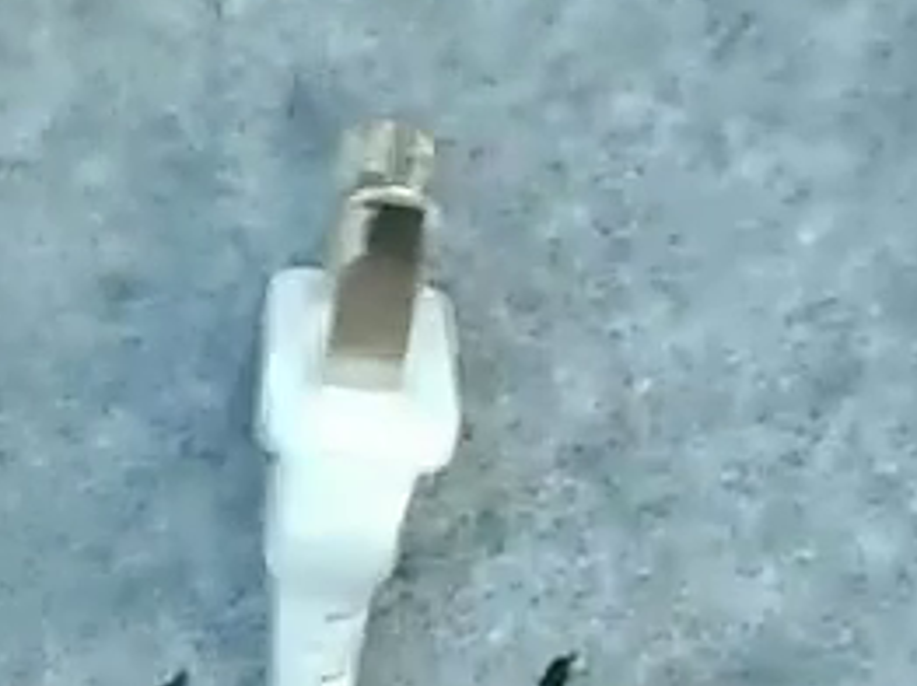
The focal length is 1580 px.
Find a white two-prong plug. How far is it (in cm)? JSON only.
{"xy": [355, 435], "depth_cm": 13.1}
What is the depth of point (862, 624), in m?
0.150
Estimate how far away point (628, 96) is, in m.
0.129
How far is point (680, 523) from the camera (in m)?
0.146
